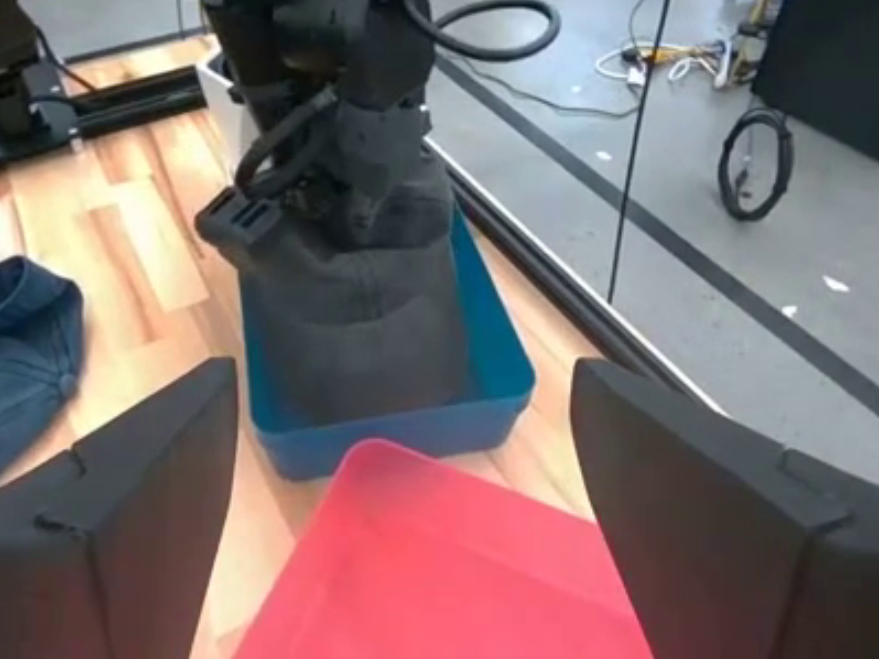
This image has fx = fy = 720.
the grey hat distance (gripper tips):
14.6 in.
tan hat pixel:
No tan hat visible.
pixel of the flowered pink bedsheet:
No flowered pink bedsheet in view.
